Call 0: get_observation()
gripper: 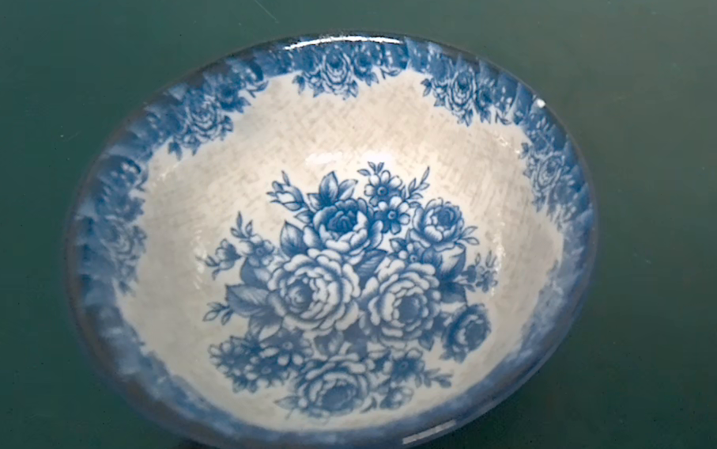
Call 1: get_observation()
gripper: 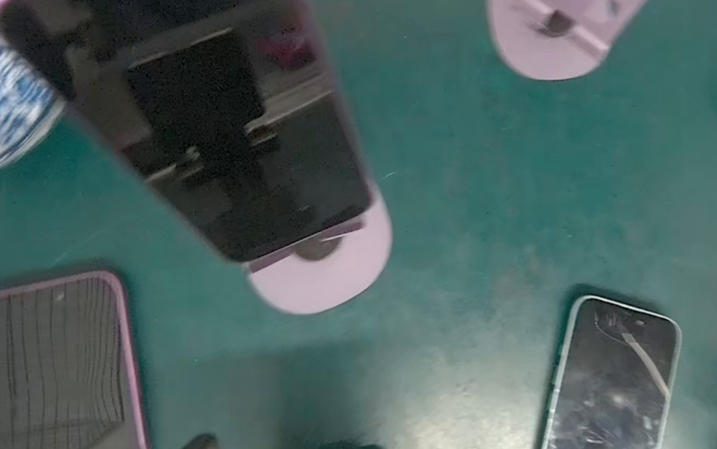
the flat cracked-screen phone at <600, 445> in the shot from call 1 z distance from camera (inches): 11.9
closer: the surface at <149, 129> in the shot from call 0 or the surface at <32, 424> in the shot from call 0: surface at <149, 129> in the shot from call 0
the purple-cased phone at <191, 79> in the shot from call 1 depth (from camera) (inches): 6.6
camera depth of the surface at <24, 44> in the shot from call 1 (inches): 5.7
